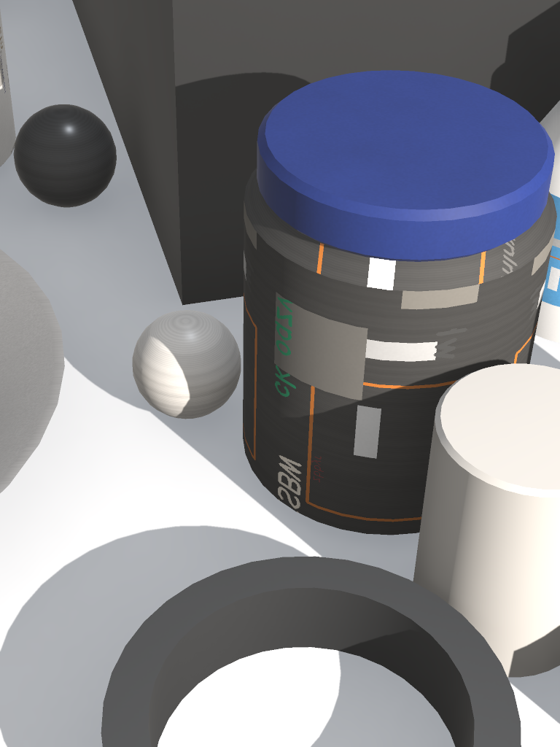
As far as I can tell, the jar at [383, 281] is 31.3 cm from the camera.
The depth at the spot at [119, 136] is 55.5 cm.
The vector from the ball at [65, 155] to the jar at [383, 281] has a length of 20.8 cm.
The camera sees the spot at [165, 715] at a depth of 32.1 cm.
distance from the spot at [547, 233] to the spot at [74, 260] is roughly 21.0 cm
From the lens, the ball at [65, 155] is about 48.1 cm away.
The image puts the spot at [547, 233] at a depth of 33.2 cm.
